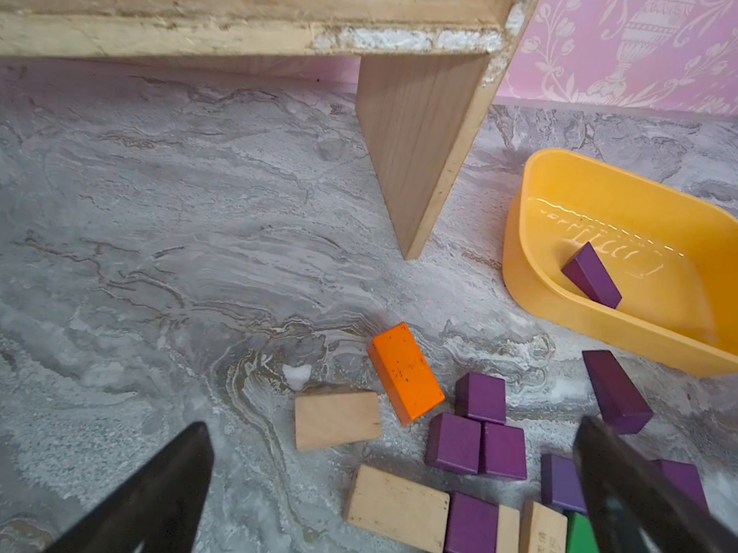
(1) Tell me whether the jaws would still fall short of the purple bar at (481, 390) once pushed 60 millimetres along their axis.
Solution: yes
(2) Along the gripper's pointing direction, would the orange block at (412, 386) lie beyond a 86 millimetres advance?
Solution: yes
(3) Relative to my gripper, is the orange block at (412, 386) on the left or the right?
Solution: right
(4) Give the horizontal offset in the image from the fingertips to the yellow bin at (701, 315). Report lengths in millimeters. Count right as positive.
Solution: 314
(5) Say whether the purple brick at (624, 406) is less than 200 millimetres from the pincer tips.
Solution: no
(6) The yellow bin at (701, 315) — how far ahead of the fingertips along the approach axis in millimeters?
Solution: 236
